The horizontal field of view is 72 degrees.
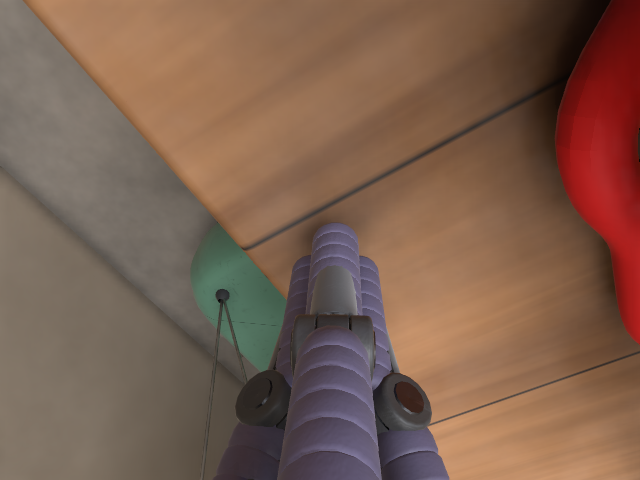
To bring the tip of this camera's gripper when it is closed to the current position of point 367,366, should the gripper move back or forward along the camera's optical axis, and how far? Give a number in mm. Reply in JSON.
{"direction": "back", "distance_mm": 54}

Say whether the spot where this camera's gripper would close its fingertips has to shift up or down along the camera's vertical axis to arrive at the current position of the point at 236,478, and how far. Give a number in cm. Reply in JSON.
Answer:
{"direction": "down", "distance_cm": 3.6}

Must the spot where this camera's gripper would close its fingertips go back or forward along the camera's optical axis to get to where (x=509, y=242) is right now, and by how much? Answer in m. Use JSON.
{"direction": "forward", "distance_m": 0.021}

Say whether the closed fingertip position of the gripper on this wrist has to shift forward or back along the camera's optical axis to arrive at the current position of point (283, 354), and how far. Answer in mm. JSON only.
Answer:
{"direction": "back", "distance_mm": 24}

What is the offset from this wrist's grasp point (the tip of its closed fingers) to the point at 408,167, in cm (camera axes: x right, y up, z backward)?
(2.3, 3.5, -0.4)

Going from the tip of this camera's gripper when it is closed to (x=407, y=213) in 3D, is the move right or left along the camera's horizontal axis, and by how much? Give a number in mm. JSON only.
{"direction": "right", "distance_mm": 24}

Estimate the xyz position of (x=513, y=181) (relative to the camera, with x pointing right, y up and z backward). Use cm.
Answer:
(6.1, 1.9, -14.0)

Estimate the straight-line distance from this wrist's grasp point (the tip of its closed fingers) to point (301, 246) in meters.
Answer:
0.025

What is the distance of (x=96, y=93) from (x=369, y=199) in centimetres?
87.7

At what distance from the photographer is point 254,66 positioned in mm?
119

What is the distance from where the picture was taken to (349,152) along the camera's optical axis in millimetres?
134

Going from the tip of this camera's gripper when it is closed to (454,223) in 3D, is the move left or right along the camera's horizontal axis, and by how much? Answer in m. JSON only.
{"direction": "right", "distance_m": 0.041}

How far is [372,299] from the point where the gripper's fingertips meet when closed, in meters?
0.015

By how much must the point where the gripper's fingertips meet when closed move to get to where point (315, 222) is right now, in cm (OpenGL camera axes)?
(-0.6, 1.8, -1.5)

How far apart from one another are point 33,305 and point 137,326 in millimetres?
254

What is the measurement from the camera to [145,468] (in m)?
0.906

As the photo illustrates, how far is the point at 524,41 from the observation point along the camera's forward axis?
0.383 feet

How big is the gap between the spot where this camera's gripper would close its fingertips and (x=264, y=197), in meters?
0.036

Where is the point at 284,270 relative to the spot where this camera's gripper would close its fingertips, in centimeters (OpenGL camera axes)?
(-1.7, 0.1, -2.6)

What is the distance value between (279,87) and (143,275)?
3.524 ft
